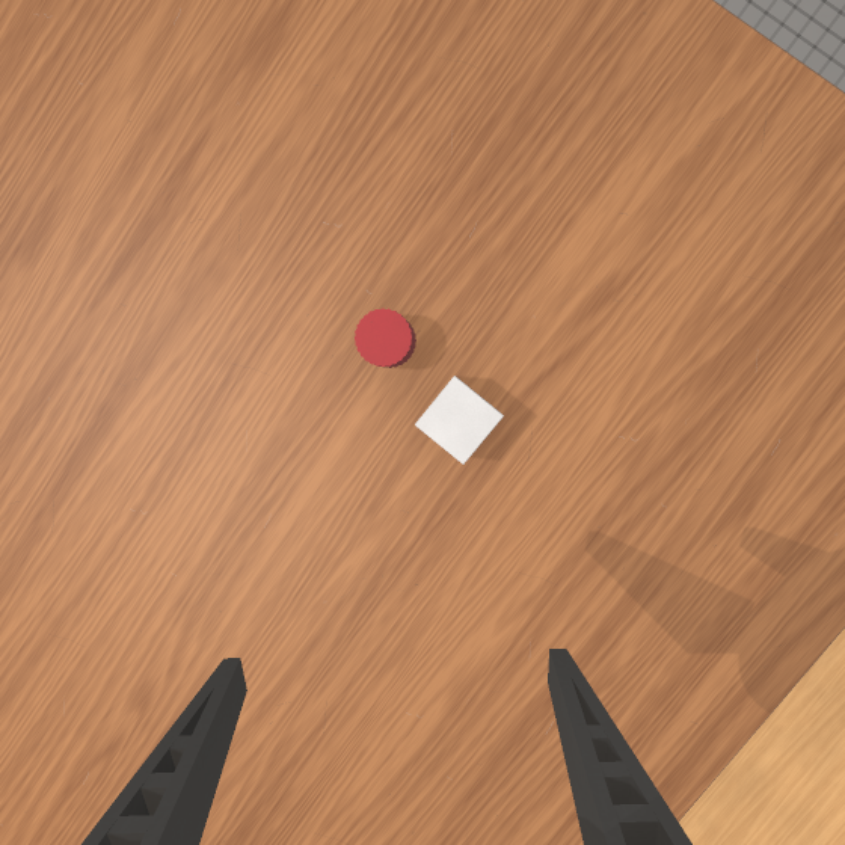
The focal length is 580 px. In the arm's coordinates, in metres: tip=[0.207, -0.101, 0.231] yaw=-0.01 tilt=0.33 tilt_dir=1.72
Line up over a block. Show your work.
Block: at (459, 420)
Where the gripper would land: (435, 505)
Error right in the picture ~ 0.014 m
Error up in the picture ~ 0.042 m
Picture right, in the arm's axes = (cos(yaw), sin(yaw)) = (cos(-0.01), sin(-0.01)) = (1.000, -0.010)
Picture up, in the arm's axes = (-sin(yaw), cos(yaw)) = (0.010, 1.000)
Move = error right * picture right + error up * picture up = 0.014 * (1.000, -0.010) + 0.042 * (0.010, 1.000) = (0.014, 0.042) m
Goal = tip + move = (0.207, -0.101) + (0.014, 0.042) = (0.221, -0.059) m
Distance to move = sqrt(0.014**2 + 0.042**2) = 0.044 m
Lined up already (within 0.02 m)? 0.044 >= 0.02, so no
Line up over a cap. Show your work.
Cap: at (385, 338)
Where the gripper would land: (435, 505)
Error right in the picture ~ -0.017 m
Error up in the picture ~ 0.079 m
Picture right, in the arm's axes = (cos(yaw), sin(yaw)) = (cos(-0.01), sin(-0.01)) = (1.000, -0.010)
Picture up, in the arm's axes = (-sin(yaw), cos(yaw)) = (0.010, 1.000)
Move = error right * picture right + error up * picture up = -0.017 * (1.000, -0.010) + 0.079 * (0.010, 1.000) = (-0.016, 0.079) m
Goal = tip + move = (0.207, -0.101) + (-0.016, 0.079) = (0.191, -0.022) m
Distance to move = sqrt((-0.016)**2 + 0.079**2) = 0.081 m
Lined up already (within 0.02 m)? 0.081 >= 0.02, so no
